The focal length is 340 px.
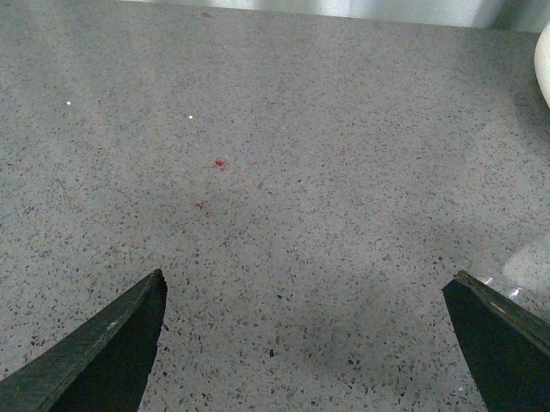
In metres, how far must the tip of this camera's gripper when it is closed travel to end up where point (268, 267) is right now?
0.116

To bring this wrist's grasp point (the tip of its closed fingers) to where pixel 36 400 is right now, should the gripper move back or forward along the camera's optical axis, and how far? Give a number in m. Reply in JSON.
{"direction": "back", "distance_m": 0.045}

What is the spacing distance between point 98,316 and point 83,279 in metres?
0.157

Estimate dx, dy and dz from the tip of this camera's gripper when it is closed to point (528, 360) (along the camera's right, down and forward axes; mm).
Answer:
(45, 11, -29)

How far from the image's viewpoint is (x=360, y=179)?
0.860ft

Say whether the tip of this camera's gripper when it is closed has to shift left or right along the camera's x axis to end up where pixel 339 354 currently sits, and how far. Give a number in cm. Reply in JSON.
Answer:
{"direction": "right", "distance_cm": 2.5}

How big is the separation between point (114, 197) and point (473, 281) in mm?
238

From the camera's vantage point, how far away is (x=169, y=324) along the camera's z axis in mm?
194

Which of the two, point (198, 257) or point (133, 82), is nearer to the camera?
point (198, 257)

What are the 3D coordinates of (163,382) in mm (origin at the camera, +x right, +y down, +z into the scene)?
(-57, 88, 175)

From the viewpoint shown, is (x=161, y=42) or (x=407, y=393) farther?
(x=161, y=42)

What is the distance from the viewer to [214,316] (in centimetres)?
19.6

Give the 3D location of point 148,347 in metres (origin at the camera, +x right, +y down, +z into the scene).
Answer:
(-0.033, 0.035, 0.089)

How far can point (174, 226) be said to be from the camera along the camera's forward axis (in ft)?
0.777

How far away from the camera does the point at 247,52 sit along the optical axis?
39.0 cm

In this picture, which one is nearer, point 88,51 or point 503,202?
point 503,202

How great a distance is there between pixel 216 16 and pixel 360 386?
1.510 feet

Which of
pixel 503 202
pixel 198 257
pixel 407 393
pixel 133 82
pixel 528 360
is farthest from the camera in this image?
pixel 133 82

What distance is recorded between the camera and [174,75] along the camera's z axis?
36.1 cm

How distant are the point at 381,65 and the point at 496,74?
11.8cm

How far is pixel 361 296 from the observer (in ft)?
0.665

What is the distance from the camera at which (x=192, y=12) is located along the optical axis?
1.509 feet

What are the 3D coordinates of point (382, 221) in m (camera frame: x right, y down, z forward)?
(0.075, 0.007, 0.237)

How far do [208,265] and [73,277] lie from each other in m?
0.085

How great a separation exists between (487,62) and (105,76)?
1.353 feet

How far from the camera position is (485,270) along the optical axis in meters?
0.212

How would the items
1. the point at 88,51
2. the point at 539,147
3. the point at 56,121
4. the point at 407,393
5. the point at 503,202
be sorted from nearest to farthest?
the point at 407,393 < the point at 503,202 < the point at 539,147 < the point at 56,121 < the point at 88,51
